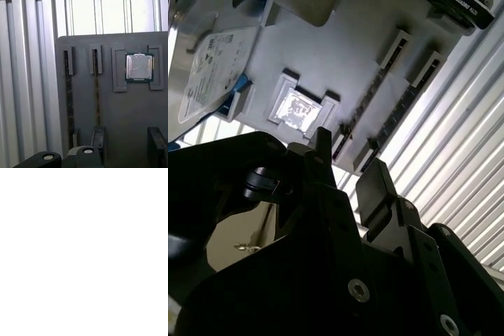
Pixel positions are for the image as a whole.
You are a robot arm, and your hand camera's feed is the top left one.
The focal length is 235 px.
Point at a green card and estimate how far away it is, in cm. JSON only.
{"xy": [97, 95], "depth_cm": 30.5}
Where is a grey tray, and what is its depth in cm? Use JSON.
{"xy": [128, 113], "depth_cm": 30.8}
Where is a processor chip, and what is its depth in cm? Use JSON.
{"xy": [138, 67], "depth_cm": 29.4}
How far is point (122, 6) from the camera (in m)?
0.309
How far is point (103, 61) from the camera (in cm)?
30.3
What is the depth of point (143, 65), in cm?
29.4
